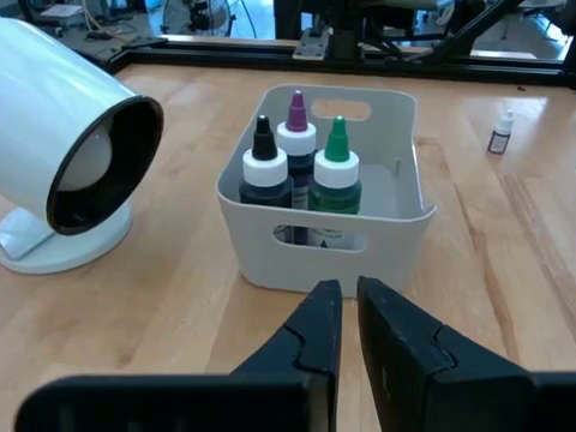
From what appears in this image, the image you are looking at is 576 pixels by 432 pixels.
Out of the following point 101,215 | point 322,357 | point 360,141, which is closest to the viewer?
point 322,357

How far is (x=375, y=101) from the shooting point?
356mm

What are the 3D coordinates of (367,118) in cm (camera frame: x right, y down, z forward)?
(7.6, -9.3, 36.8)

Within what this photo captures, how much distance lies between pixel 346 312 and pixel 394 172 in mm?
178

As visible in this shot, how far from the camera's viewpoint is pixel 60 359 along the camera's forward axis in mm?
234

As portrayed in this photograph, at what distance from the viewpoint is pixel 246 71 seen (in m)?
0.621

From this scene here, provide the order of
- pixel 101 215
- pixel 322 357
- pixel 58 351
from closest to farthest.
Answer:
1. pixel 322 357
2. pixel 58 351
3. pixel 101 215

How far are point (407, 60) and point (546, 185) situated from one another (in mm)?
321

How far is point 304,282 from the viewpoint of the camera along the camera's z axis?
0.260 m

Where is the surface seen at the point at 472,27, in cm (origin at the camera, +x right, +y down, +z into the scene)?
(27.0, -27.7, 55.6)

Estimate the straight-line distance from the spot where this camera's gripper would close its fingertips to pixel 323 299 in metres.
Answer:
0.021

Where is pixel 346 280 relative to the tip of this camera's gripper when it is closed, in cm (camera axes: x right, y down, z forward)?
(2.2, 2.2, 14.4)

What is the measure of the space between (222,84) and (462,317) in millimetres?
470

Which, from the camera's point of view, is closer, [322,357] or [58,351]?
[322,357]

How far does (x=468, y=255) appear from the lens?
0.968ft

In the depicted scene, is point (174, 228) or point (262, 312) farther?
point (174, 228)

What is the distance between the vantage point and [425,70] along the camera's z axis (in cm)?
59.1

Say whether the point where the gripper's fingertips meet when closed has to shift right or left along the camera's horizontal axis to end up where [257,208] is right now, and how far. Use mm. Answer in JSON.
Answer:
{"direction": "left", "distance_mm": 33}

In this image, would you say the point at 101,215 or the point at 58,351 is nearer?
the point at 58,351

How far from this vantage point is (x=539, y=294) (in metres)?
0.262

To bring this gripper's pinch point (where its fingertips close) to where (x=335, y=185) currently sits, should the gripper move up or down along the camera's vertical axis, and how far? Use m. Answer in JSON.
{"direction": "up", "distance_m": 0.038}

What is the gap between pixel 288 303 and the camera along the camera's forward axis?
264 millimetres

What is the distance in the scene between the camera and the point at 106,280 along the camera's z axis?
0.932ft

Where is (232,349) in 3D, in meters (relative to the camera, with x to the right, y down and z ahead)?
(-0.034, 0.081, 0.237)

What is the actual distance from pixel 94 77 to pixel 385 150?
0.257 metres

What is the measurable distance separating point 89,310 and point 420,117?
1.384ft

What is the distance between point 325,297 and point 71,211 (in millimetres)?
230
